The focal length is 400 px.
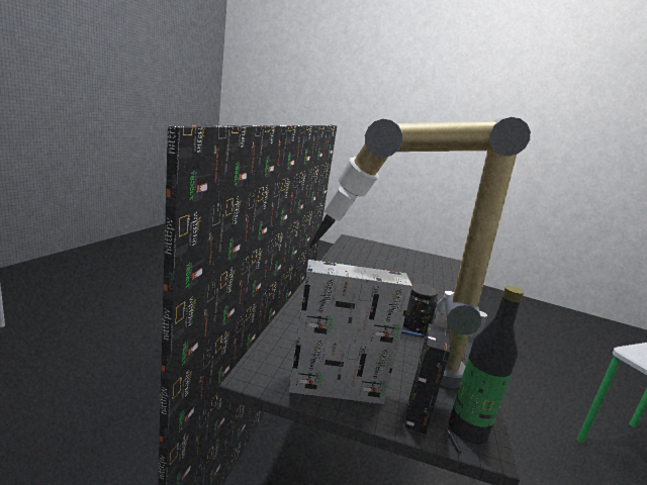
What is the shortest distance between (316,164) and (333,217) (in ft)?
2.618

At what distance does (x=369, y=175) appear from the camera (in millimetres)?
787

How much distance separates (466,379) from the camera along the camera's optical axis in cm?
74.1

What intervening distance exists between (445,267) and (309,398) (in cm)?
104.0

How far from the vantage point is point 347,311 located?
747mm

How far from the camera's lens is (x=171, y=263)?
2.393ft

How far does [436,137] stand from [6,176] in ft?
8.513

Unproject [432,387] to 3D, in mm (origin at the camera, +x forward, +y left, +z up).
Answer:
(723, -195, -260)

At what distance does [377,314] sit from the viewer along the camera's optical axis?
0.749 meters

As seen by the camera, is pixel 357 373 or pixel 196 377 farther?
pixel 196 377

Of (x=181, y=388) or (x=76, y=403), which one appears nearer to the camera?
(x=181, y=388)

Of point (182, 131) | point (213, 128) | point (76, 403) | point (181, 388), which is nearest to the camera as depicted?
point (182, 131)

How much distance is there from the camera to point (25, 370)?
5.444 feet

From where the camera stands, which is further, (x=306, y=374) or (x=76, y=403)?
(x=76, y=403)

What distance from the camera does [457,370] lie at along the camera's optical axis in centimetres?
90.6

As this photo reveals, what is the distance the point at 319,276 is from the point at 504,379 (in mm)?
372

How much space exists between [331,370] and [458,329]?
0.288 metres

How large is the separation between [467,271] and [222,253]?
536 mm

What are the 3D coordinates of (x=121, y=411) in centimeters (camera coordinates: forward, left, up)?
(153.0, 76.6, -64.4)

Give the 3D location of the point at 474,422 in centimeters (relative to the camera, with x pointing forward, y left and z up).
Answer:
(73.7, -27.6, -33.0)

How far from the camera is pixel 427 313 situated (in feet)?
3.592

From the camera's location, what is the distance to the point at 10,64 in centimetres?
220.7

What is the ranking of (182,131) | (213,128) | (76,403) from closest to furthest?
(182,131) < (213,128) < (76,403)
